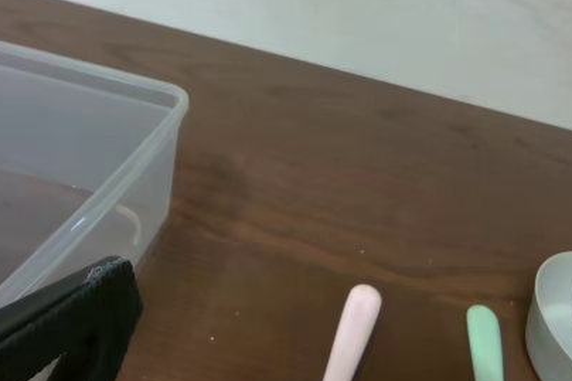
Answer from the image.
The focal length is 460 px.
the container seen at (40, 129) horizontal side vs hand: Left
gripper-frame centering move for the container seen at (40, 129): Left: 222 mm and down: 62 mm
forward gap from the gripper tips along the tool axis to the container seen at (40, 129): 223 mm
